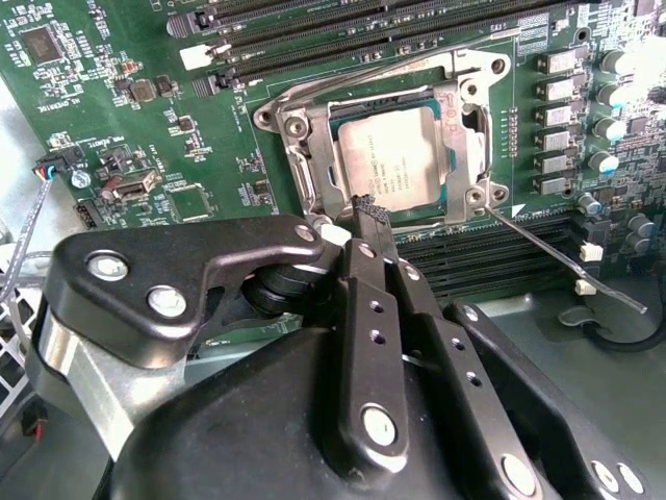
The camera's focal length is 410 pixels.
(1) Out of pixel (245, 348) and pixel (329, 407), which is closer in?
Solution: Pixel (329, 407)
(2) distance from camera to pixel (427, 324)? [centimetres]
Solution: Approx. 9.8 cm
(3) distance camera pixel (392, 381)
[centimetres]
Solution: Approx. 7.6 cm
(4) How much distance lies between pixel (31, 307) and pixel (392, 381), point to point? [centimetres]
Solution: Approx. 23.5 cm
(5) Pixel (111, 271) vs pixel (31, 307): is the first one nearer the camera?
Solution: Yes
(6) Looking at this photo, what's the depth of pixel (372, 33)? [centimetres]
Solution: Approx. 15.1 cm
